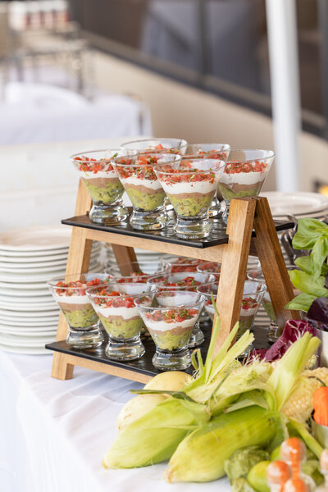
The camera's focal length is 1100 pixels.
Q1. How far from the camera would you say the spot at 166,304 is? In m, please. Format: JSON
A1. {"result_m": 1.44}

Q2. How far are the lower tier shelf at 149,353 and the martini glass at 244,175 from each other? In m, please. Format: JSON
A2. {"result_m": 0.28}

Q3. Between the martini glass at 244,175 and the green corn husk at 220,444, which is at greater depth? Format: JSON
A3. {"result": "martini glass"}

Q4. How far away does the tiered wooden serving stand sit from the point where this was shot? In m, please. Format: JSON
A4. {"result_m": 1.38}

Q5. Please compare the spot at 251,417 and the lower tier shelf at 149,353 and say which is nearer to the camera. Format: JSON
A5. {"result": "spot at 251,417"}

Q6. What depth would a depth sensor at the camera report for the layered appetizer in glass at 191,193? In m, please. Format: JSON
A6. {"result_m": 1.38}

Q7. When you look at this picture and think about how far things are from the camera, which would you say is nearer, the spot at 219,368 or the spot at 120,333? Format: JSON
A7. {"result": "spot at 219,368"}

